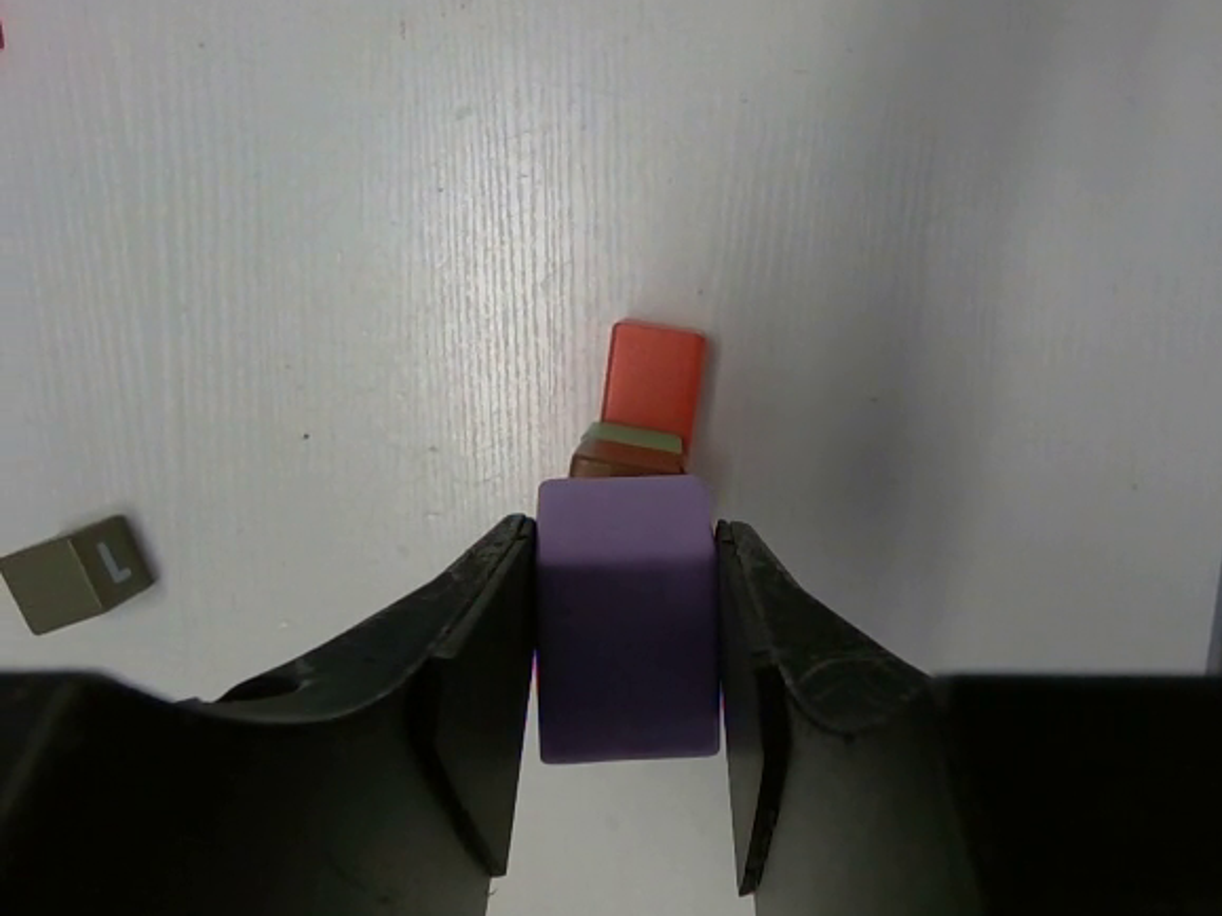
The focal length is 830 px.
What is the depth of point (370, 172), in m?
0.281
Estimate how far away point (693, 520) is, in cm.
14.0
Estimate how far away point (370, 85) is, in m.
0.276
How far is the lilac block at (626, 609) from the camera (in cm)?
14.1
